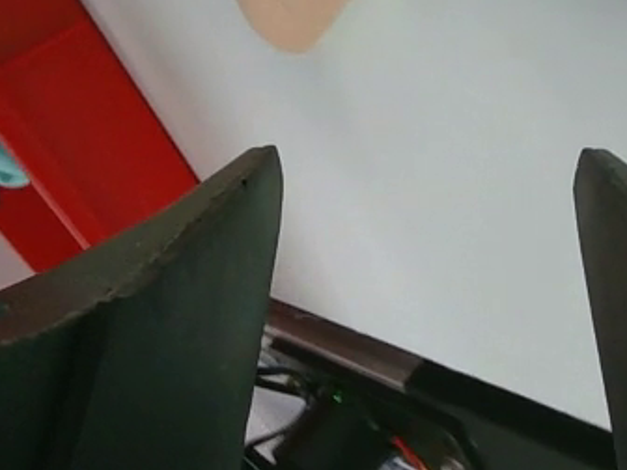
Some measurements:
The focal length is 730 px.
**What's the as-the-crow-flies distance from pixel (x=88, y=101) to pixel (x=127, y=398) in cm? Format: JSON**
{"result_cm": 35.3}

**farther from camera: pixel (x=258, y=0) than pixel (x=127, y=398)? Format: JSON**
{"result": true}

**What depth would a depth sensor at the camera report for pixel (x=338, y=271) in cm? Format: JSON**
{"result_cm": 38.2}

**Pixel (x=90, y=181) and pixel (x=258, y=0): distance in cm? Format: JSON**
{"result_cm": 18.5}

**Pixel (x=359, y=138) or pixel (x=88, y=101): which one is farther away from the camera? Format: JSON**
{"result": "pixel (x=88, y=101)"}

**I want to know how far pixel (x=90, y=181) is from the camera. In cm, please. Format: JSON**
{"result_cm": 41.2}

